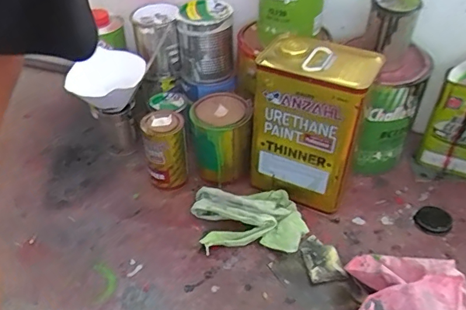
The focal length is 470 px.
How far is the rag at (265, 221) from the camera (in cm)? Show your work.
Endpoints: (192, 214), (300, 212)
Real size ≈ 17.5 cm
Size in the image = √((300 − 192)² + (214 − 212)²) = 108 px
Distance = focal length × real size ÷ size in the image = 470 × 17.5 ÷ 108 = 76.2 cm
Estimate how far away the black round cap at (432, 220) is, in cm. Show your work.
Endpoints: (413, 219), (453, 219)
Real size ≈ 6.6 cm
Size in the image = 453 − 413 = 40 px
Distance = focal length × real size ÷ size in the image = 470 × 6.6 ÷ 40 = 77.5 cm
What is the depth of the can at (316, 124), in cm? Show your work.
Endpoints: (342, 44), (292, 199)
Real size ≈ 26.7 cm
Size in the image = √((342 − 292)² + (199 − 44)²) = 163 px
Distance = focal length × real size ÷ size in the image = 470 × 26.7 ÷ 163 = 77.0 cm
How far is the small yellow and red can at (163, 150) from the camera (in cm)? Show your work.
Endpoints: (160, 110), (171, 189)
Real size ≈ 14.3 cm
Size in the image = √((171 − 160)² + (189 − 110)²) = 80 px
Distance = focal length × real size ÷ size in the image = 470 × 14.3 ÷ 80 = 84.0 cm
